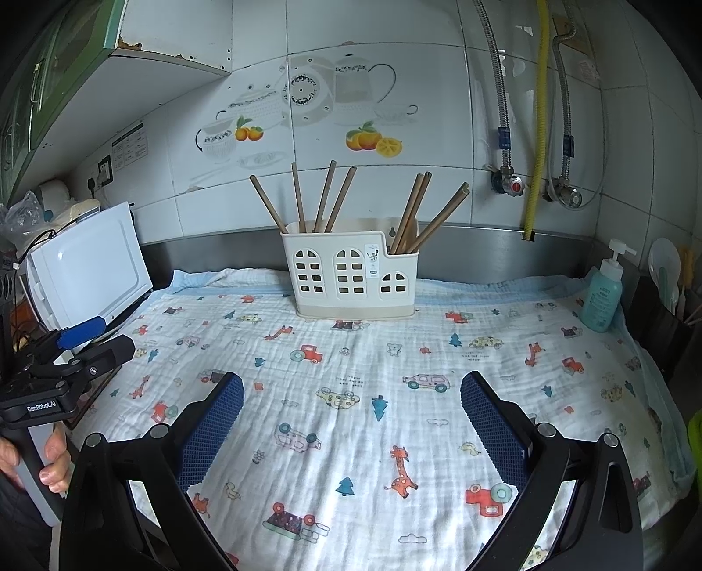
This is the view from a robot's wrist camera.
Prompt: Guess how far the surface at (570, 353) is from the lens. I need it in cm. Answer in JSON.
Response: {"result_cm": 29.5}

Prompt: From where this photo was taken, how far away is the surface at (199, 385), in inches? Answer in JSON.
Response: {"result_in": 12.2}

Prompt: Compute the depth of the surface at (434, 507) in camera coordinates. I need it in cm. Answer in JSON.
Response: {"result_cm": 17.1}

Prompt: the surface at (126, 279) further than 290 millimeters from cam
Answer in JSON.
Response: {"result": true}

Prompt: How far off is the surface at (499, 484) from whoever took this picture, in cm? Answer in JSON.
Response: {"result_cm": 17.5}

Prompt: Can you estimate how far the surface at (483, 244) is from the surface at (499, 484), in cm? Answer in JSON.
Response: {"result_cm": 40.9}

